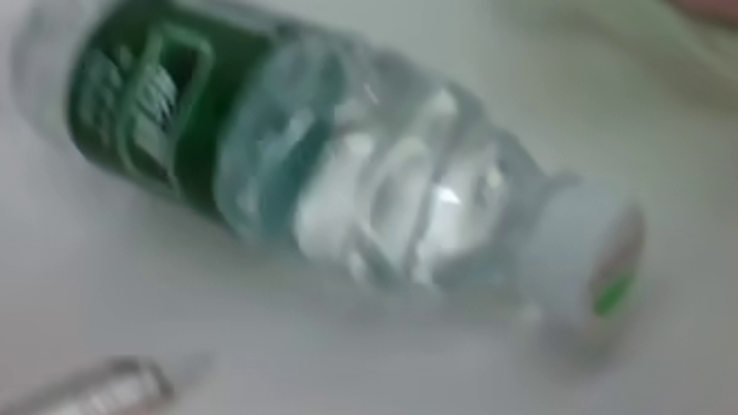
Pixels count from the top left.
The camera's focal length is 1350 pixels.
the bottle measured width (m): 0.056
